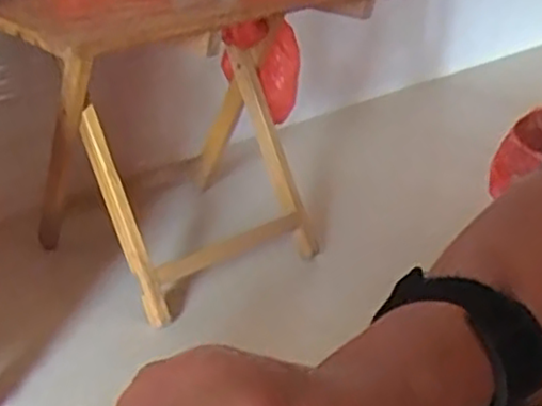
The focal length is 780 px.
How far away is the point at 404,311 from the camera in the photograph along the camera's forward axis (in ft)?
0.957

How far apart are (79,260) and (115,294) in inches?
7.33

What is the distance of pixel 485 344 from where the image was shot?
28.1 centimetres

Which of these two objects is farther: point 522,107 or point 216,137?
point 522,107

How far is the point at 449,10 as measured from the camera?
7.267 ft

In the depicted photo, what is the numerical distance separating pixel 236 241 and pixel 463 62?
1234mm

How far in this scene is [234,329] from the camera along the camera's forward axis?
1350 millimetres

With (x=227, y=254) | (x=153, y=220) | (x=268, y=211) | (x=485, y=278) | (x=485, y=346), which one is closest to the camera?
(x=485, y=346)

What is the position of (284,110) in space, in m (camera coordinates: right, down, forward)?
(0.025, -0.174, 1.469)

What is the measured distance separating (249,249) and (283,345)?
7.09 inches

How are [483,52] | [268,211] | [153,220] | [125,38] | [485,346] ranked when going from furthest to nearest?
[483,52] > [268,211] > [153,220] > [125,38] > [485,346]

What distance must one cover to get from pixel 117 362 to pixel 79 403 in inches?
3.56

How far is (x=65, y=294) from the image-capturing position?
1.467 metres

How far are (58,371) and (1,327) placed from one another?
268 mm

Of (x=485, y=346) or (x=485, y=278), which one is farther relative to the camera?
(x=485, y=278)

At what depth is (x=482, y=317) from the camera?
0.948 ft

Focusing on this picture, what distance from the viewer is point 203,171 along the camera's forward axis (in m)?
1.604

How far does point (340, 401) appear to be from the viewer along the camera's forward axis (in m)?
0.208

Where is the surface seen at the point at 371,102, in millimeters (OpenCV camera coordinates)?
(267, -267, 2106)

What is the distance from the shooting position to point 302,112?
192.8 centimetres

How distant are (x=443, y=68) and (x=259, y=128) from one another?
1014 millimetres

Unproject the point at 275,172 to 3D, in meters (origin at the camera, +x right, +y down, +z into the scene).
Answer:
(0.008, -0.055, 1.406)
